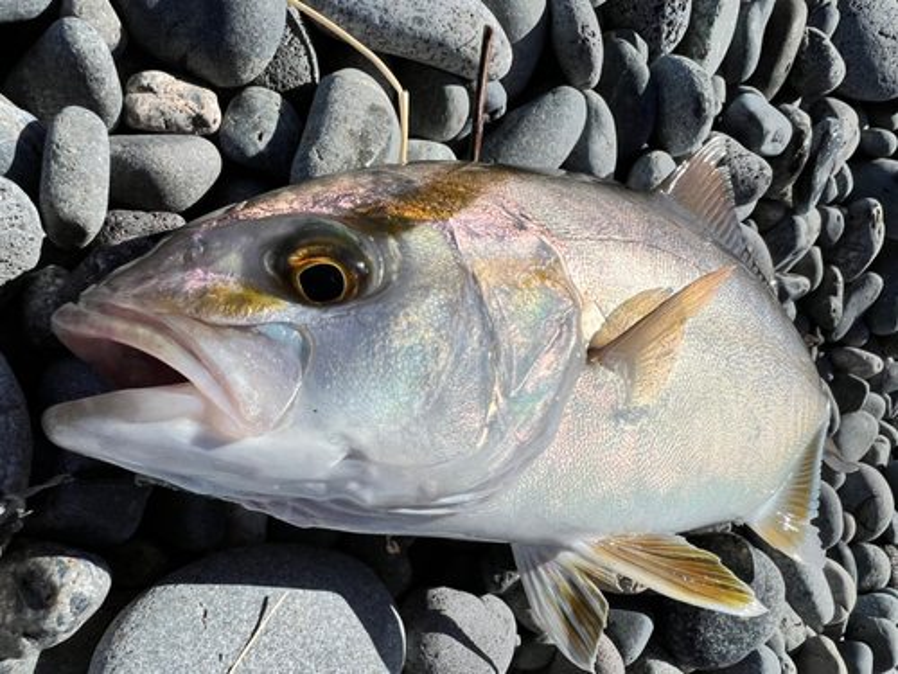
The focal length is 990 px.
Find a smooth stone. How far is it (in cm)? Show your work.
Position in the image: (74, 178)
Edge pixels: (70, 247), (79, 108)
Size in the image = sqrt((79 - 70)**2 + (247 - 108)**2) = 139 px
Physical size ~ 4.1 cm
Depth = focal length * physical size / size in the image = 990 * 4.1 / 139 = 29.2 cm
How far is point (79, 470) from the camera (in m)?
0.299
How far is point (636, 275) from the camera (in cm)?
26.4
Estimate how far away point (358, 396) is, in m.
0.216
